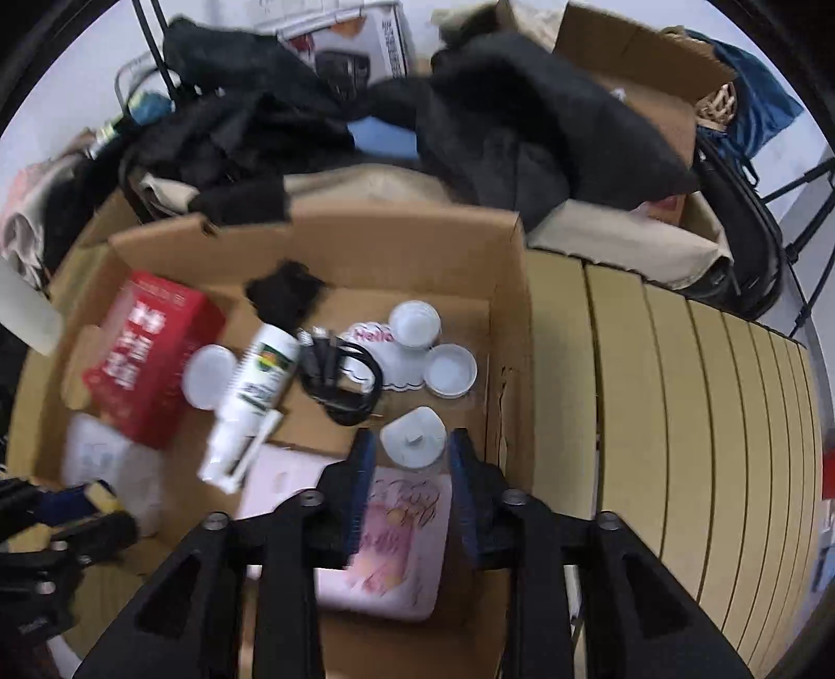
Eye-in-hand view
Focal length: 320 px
| width of the white lid near (413, 439) (inches) | 1.3 |
| distance camera to the red box (inches) | 6.5 |
| the white bottle near (262, 375) z-depth (inches) | 6.1 |
